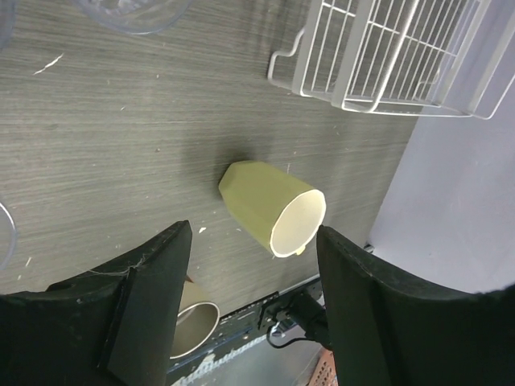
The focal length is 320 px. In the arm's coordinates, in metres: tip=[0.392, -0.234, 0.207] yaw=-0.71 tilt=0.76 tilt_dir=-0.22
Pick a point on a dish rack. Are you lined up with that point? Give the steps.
Dish rack: pixel (378, 56)
Where the gripper would land if lowered straight down: (113, 123)
Error right in the image: about 0.401 m
Error up in the image: about 0.023 m
Image right, in the arm's axes = (cos(yaw), sin(yaw)) = (cos(-0.71), sin(-0.71)) = (0.758, -0.652)
Image up, in the arm's axes = (-sin(yaw), cos(yaw)) = (0.652, 0.758)
Move = error right * image right + error up * image up = 0.401 * (0.758, -0.652) + 0.023 * (0.652, 0.758) = (0.319, -0.244) m
Target = tip + move = (0.392, -0.234) + (0.319, -0.244) = (0.711, -0.478) m
Length of the move = sqrt(0.319^2 + (-0.244)^2) = 0.402 m
Lined up (within 0.02 m)? 0.402 >= 0.02, so no
